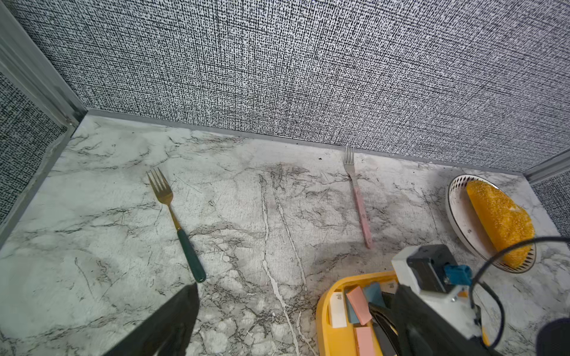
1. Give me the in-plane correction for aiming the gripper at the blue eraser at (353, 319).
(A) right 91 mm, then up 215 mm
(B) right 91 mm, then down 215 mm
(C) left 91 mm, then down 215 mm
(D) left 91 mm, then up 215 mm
B
